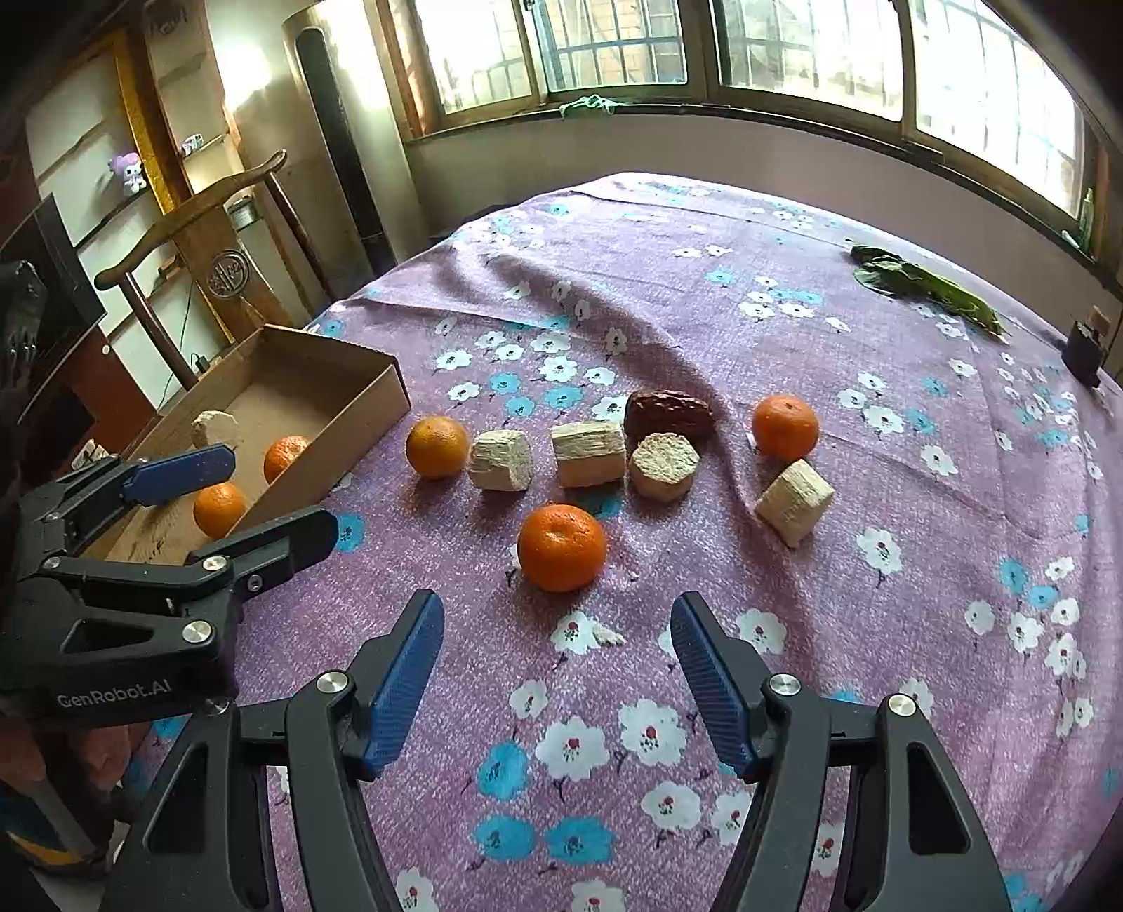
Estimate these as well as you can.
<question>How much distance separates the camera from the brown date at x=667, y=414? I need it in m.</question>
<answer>Looks like 0.195 m.</answer>
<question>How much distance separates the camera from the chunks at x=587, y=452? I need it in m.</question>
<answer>Looks like 0.186 m.</answer>
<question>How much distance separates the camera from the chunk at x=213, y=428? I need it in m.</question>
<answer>Looks like 0.235 m.</answer>
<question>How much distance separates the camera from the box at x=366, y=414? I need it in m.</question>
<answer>Looks like 0.231 m.</answer>
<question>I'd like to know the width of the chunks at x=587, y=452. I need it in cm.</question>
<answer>roughly 3.1 cm</answer>
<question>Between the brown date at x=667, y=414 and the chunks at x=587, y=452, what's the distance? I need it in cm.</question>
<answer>They're about 4.4 cm apart.</answer>
